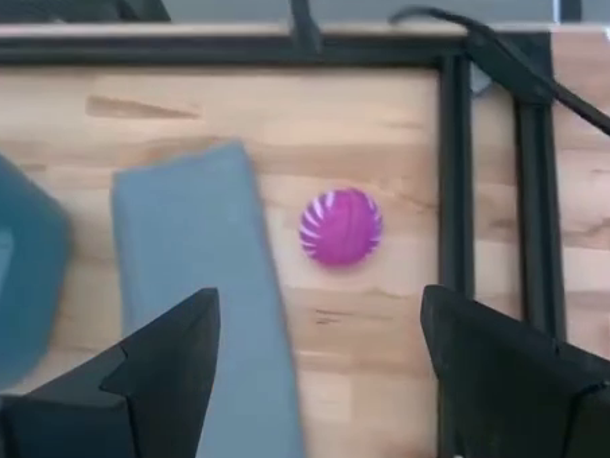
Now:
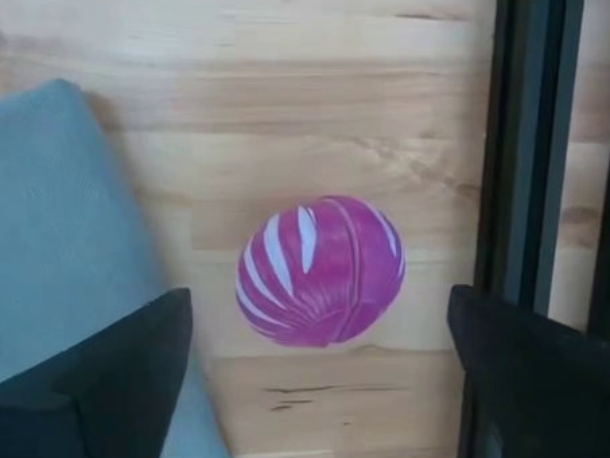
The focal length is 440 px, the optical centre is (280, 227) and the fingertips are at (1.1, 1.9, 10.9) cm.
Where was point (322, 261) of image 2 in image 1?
[335, 208]
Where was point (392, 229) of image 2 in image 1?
[373, 200]
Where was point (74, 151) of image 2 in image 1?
[238, 170]
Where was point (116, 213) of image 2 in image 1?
[251, 197]
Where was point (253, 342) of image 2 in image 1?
[308, 277]
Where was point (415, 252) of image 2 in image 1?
[399, 237]
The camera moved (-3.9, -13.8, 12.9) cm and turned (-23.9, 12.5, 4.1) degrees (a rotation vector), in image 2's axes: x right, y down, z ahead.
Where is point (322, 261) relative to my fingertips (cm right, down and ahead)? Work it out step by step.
Same point in image 1: (335, 208)
Lens distortion: small
With the camera's turn undone = (335, 208) rotated by (23.9, -12.5, -4.1) degrees = (229, 8)
Disparity in y = 8 - 261 = -253 px
Pixels from centre = 8 - 227 = -219 px
Depth = (focal length * move down - pixels from centre * move ahead) / disparity = (440 * (-13.8) - (-219) * 12.9) / (-253) = (-6072 - (-2825.1)) / (-253) = -3246.9 / (-253) = 12.8 cm
Right of the camera = (x - centre x) * depth / focal length = (322 - 280) * 12.8 / 440 = 1.2 cm
Down from the camera = (y - centre y) * depth / focal length = (261 - 227) * 12.8 / 440 = 1.0 cm
From the fingertips = (right, down, depth) - fingertips = (1.2, 1.0, 12.8) - (1.1, 1.9, 10.9) = (0.1, -0.9, 1.9) cm
Would closing now pinch that exact spot? no
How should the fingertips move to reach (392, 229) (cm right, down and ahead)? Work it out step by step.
Same point in image 1: (373, 200)
Lens distortion: small
With the camera's turn undone = (373, 200) rotated by (23.9, -12.5, -4.1) degrees = (270, -3)
Disparity in y = -3 - 229 = -232 px
Pixels from centre = -3 - 227 = -230 px
Depth = (focal length * move down - pixels from centre * move ahead) / disparity = (440 * (-13.8) - (-230) * 12.9) / (-232) = (-6072 - (-2967)) / (-232) = -3105 / (-232) = 13.4 cm
Right of the camera = (x - centre x) * depth / focal length = (392 - 280) * 13.4 / 440 = 3.4 cm
Down from the camera = (y - centre y) * depth / focal length = (229 - 227) * 13.4 / 440 = 0.1 cm
From the fingertips = (right, down, depth) - fingertips = (3.4, 0.1, 13.4) - (1.1, 1.9, 10.9) = (2.3, -1.8, 2.5) cm
Would closing now pinch that exact spot? no
